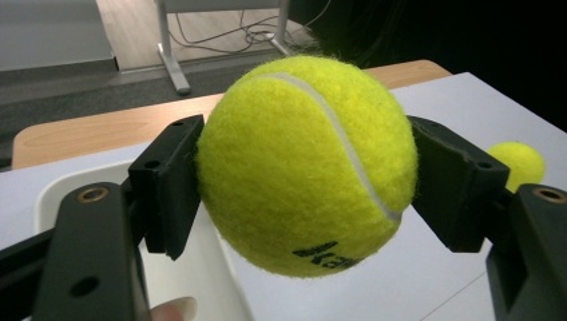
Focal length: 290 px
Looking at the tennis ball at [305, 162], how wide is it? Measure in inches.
2.5in.
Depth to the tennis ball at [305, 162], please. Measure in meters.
0.072m.
